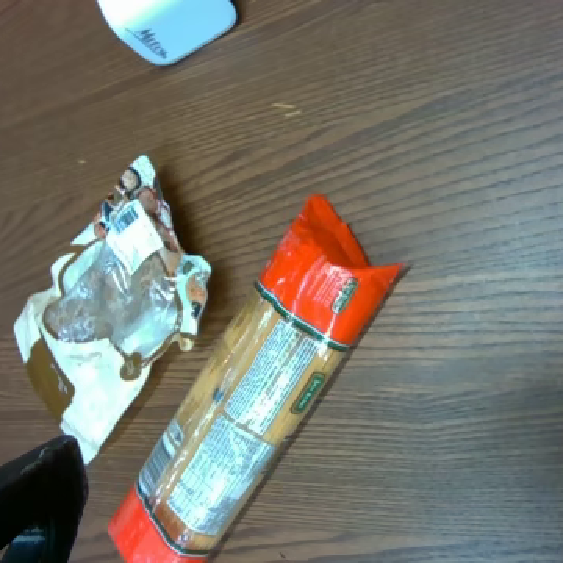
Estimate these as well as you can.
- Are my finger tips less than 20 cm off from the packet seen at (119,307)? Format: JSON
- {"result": false}
